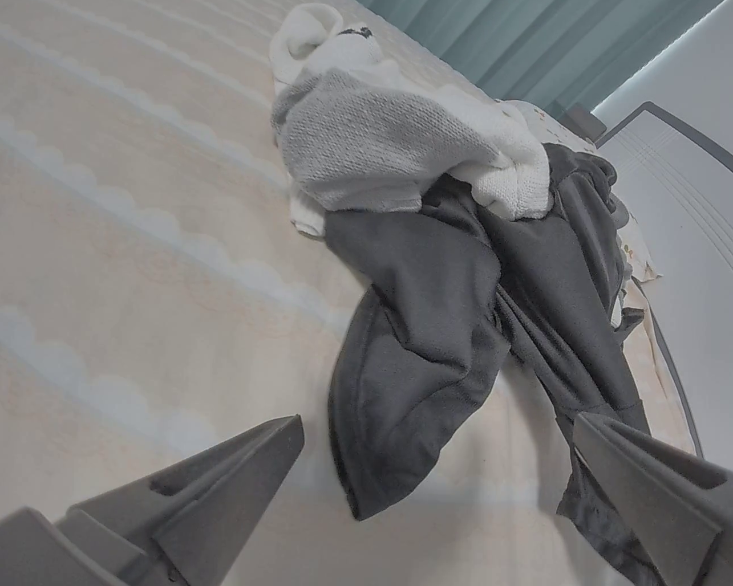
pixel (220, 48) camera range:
24 centimeters
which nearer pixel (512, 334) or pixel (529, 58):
pixel (512, 334)
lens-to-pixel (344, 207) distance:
18 centimeters
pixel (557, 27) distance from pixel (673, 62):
55 centimeters
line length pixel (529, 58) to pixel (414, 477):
160 centimeters
